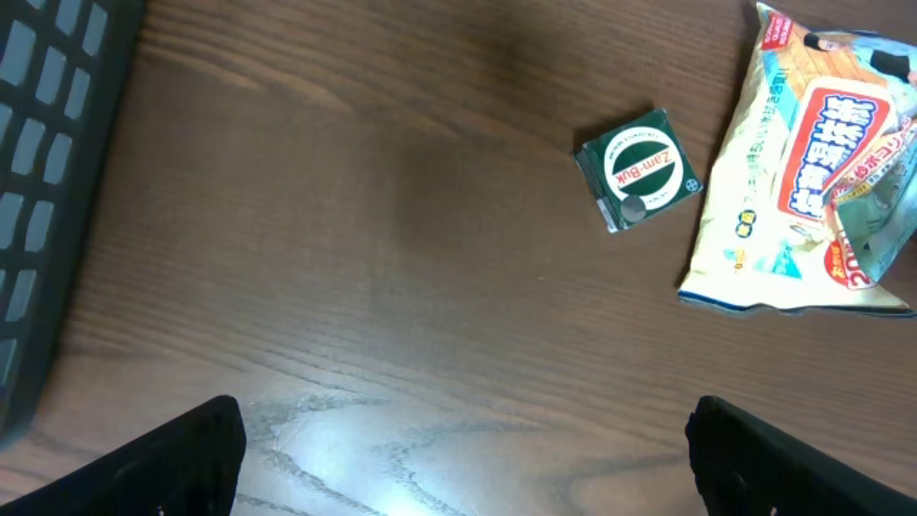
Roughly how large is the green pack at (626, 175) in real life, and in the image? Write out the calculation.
True size ≈ 6.5 cm
Endpoints: (594, 191), (682, 150)
Size in pixels = √((682 − 594)² + (191 − 150)²) = 97 px
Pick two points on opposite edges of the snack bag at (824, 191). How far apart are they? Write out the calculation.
True size ≈ 18.3 cm
Endpoints: (794, 309), (866, 33)
Size in pixels = √((866 − 794)² + (309 − 33)²) = 285 px
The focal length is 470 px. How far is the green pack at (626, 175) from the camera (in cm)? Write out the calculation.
Depth = focal length × true size / size in pixels = 470 × 6.5 / 97 = 31.5 cm
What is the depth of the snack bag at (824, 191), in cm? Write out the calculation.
Depth = focal length × true size / size in pixels = 470 × 18.3 / 285 = 30.2 cm
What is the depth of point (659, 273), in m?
0.329
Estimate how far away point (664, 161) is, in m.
0.307
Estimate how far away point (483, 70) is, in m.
0.322
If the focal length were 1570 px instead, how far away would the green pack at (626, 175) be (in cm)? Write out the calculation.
Depth = focal length × true size / size in pixels = 1570 × 6.5 / 97 = 105.2 cm
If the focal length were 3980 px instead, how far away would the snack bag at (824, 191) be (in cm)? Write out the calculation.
Depth = focal length × true size / size in pixels = 3980 × 18.3 / 285 = 255.6 cm
